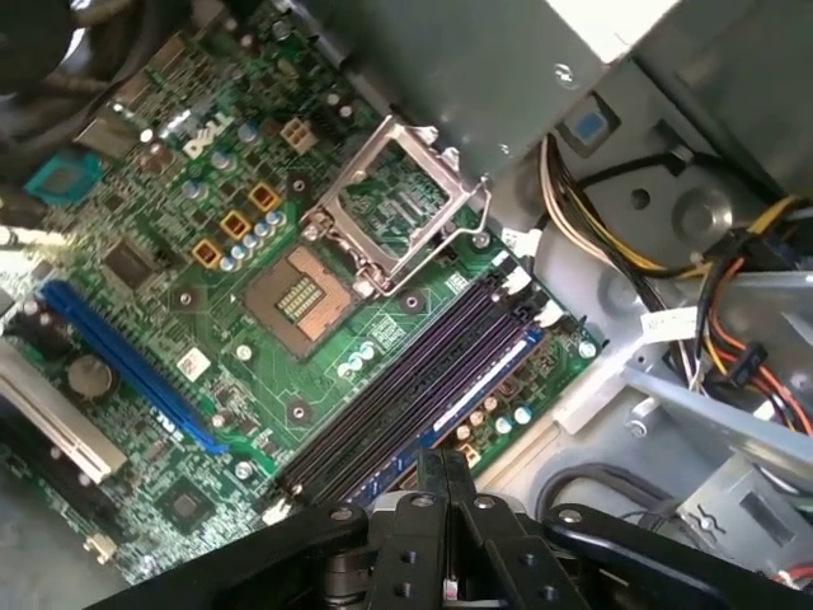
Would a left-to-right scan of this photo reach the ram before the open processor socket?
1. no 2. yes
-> 1.
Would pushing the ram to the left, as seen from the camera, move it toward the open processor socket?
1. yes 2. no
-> 1.
